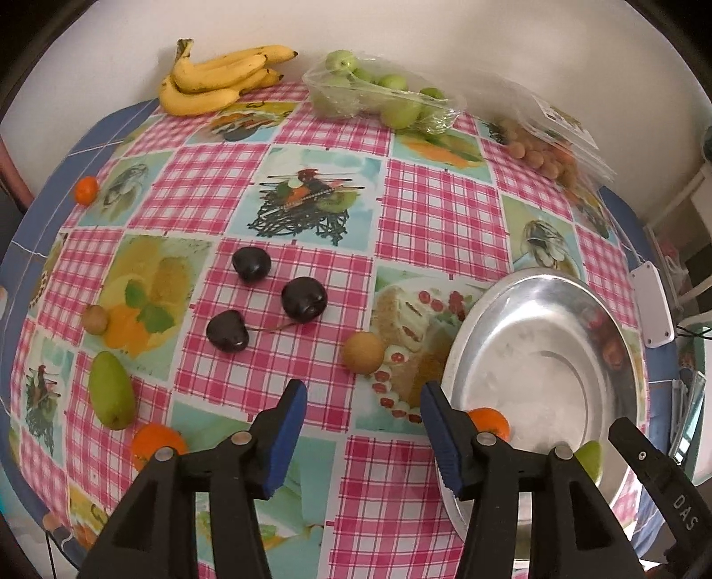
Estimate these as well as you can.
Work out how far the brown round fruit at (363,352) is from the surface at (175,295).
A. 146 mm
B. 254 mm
A. 146 mm
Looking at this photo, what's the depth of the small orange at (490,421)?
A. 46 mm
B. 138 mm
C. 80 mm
B. 138 mm
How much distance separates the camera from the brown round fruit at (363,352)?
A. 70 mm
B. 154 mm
B. 154 mm
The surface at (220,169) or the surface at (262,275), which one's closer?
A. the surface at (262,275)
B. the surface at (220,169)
A. the surface at (262,275)
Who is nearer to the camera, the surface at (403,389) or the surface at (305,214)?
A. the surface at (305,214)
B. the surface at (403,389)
B. the surface at (403,389)
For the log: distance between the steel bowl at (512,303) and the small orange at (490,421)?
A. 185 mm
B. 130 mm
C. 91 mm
C. 91 mm
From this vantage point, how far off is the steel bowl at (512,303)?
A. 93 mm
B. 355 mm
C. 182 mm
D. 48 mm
C. 182 mm
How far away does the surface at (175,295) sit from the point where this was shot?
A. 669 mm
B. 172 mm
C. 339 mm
B. 172 mm
